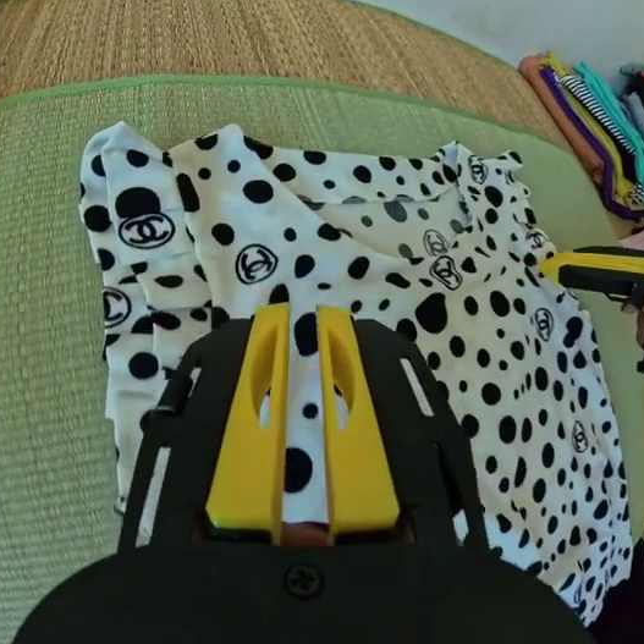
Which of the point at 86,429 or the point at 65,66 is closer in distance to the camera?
the point at 86,429

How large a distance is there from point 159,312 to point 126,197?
9.3cm

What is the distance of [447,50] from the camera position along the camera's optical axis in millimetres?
561

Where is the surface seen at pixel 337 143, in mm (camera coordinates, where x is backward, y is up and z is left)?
(-351, 197, -19)

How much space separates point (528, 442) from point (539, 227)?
331 millimetres

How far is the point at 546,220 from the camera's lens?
486 millimetres

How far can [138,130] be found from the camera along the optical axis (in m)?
0.270

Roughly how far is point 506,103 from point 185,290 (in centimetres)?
74.4

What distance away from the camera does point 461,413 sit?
1.023 ft

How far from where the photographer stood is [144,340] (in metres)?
0.223

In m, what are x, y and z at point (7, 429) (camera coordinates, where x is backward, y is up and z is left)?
(-0.175, -0.078, 0.225)

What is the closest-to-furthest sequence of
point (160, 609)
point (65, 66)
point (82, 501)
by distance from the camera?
point (160, 609) < point (82, 501) < point (65, 66)

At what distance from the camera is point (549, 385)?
37.2 cm

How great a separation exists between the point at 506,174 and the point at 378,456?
50.6cm

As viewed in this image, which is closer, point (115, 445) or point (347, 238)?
point (115, 445)

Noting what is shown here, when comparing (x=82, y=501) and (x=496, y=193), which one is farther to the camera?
(x=496, y=193)

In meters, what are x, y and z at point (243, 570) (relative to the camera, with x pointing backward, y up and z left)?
(-0.048, -0.042, 0.013)

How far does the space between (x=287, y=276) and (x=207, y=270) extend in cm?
6.6

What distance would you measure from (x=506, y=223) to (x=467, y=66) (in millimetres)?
432

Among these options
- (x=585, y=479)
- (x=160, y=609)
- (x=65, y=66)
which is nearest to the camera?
(x=160, y=609)

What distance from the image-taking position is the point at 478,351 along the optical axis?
0.342 metres

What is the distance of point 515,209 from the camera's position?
43.2 centimetres

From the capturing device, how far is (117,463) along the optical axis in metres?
0.194
